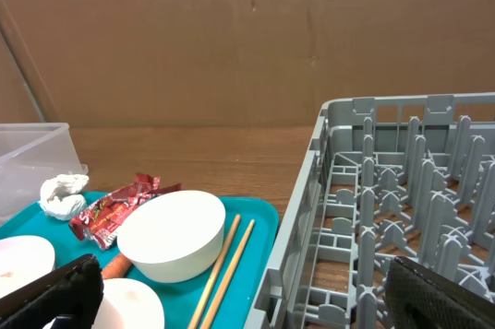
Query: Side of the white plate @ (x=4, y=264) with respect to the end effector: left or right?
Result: left
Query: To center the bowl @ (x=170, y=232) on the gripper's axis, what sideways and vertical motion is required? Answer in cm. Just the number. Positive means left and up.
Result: +8.2, -13.9
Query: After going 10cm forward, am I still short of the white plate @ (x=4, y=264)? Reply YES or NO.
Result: YES
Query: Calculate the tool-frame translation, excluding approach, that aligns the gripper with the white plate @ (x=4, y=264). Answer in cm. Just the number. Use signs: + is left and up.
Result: +30.2, -20.2
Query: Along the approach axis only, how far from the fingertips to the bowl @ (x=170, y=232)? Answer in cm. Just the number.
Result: 19.8
